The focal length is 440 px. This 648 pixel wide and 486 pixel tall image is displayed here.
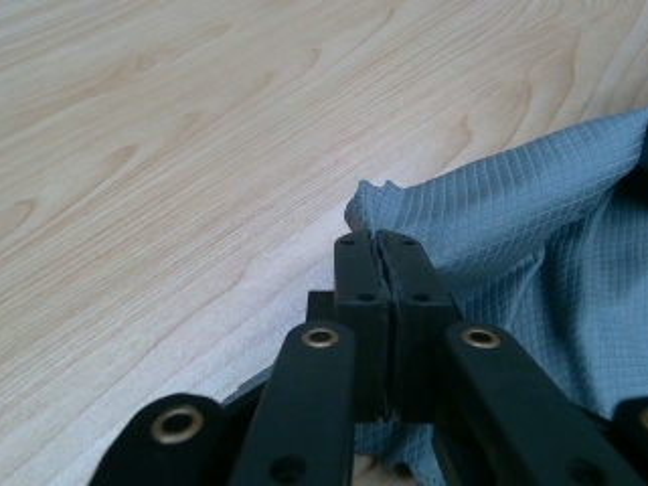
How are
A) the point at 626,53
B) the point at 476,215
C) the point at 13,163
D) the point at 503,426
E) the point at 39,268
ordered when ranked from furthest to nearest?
the point at 626,53, the point at 13,163, the point at 39,268, the point at 476,215, the point at 503,426

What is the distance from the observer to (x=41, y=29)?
0.905ft

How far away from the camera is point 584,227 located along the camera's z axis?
17.4 cm

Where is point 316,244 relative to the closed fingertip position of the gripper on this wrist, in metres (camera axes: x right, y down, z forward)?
(-0.014, -0.007, 0.066)

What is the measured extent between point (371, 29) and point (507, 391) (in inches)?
10.11

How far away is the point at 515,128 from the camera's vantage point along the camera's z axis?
0.704 ft

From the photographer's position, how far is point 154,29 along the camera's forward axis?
273 millimetres

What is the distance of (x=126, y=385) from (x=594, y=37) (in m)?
0.304

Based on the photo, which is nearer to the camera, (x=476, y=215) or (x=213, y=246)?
(x=476, y=215)

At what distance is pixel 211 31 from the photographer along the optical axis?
270 mm

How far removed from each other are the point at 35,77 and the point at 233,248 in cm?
17.1

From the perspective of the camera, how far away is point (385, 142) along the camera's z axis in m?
0.212

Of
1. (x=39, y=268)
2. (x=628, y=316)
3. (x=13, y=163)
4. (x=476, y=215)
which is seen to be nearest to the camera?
(x=476, y=215)

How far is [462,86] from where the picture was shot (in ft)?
0.768

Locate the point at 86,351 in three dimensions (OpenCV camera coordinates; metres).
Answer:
(-0.085, 0.039, 0.157)

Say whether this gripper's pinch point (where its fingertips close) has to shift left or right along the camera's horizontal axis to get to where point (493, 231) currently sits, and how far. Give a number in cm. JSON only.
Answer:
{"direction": "right", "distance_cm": 4.0}

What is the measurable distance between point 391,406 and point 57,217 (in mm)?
175

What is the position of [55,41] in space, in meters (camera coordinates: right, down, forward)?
(-0.163, -0.123, 0.268)

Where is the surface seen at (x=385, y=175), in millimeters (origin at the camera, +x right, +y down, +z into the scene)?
(28, -31, 200)

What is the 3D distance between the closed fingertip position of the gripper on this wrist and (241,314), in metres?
0.067

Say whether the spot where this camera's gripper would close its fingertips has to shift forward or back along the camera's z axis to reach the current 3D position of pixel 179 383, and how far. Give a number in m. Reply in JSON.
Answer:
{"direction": "forward", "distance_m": 0.036}

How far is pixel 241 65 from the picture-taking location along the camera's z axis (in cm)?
24.9

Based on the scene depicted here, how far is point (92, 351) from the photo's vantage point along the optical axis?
6.17 inches

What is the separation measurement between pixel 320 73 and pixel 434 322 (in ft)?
0.653

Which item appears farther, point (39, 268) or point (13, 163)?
point (13, 163)

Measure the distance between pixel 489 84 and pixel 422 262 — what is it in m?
0.182

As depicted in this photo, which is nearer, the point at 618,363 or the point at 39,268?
the point at 618,363
